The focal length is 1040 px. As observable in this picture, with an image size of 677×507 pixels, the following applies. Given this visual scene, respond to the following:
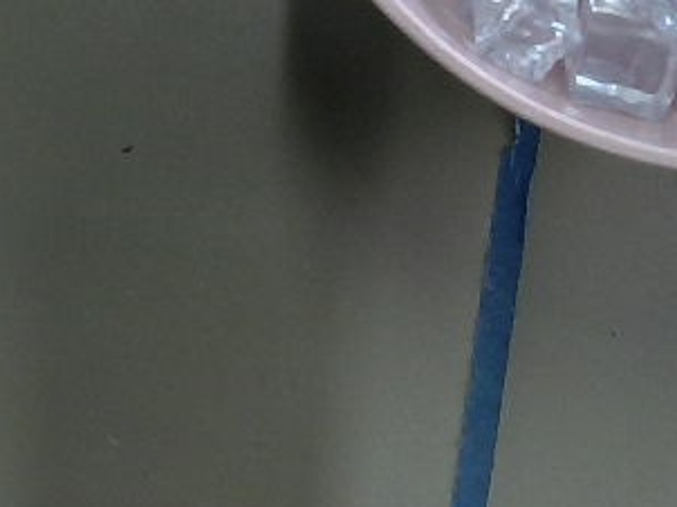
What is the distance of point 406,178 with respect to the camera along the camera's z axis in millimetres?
298

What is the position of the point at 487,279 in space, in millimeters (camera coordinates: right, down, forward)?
(43, 7, 297)

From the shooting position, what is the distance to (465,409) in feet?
0.987

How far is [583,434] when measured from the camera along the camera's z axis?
297 mm

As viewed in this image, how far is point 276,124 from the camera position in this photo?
0.988ft

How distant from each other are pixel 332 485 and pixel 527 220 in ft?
0.317

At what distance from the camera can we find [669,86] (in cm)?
22.9

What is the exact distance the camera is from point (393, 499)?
1.002 feet

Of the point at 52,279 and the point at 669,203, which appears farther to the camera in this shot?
the point at 52,279

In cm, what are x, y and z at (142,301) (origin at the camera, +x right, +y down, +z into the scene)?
(-5.7, 1.4, 31.0)

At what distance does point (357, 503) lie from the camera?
1.007ft

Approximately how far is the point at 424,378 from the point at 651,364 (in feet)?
0.216

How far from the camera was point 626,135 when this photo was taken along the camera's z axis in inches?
8.08

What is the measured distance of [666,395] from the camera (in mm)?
294

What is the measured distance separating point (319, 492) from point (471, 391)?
0.177 ft

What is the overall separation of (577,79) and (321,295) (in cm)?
10.7

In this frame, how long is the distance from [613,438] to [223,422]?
0.114m

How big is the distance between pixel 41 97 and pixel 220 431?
11.0 centimetres

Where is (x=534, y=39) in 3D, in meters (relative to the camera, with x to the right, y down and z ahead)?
(0.044, -0.048, 0.229)

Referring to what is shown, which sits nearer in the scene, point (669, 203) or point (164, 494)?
point (669, 203)
